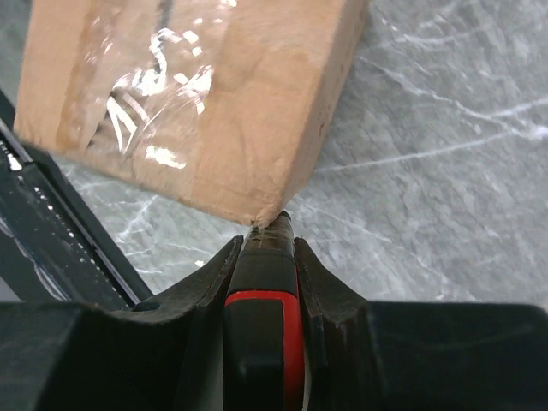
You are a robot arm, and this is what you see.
Query: Tell me the distance from the viewpoint to the spot at pixel column 415, row 215. (in cm)
Result: ~33.9 cm
Query: What is the distance between the camera and the spot at pixel column 203, row 222? (in cm)
Result: ~36.5 cm
Query: Based on this photo, what's the distance between the spot at pixel column 91, row 291 and the spot at pixel column 62, row 175? (in cm)
Result: ~14.0 cm
Query: Depth of the spot at pixel column 393, row 98 from the viewer? (in cm)
Result: ~31.6 cm
